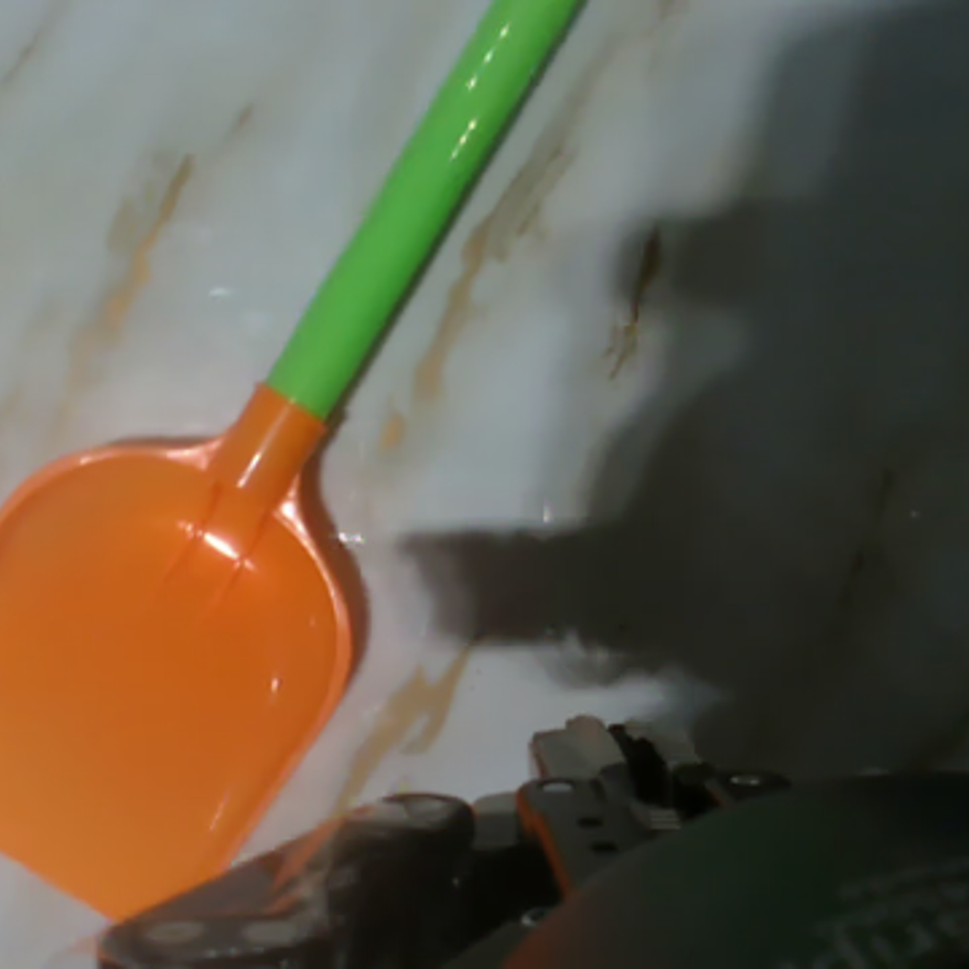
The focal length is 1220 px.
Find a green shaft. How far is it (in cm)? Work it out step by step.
Position in the image: (485, 84)
Edges: (391, 174), (453, 211)
Span in the image = √((453 − 391)² + (211 − 174)²) = 72 px
True span ≈ 1.9 cm
Depth = focal length × true span ÷ span in the image = 1220 × 1.9 ÷ 72 = 32.2 cm
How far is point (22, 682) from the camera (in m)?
0.33
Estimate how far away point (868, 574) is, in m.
0.35
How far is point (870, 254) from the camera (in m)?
0.35
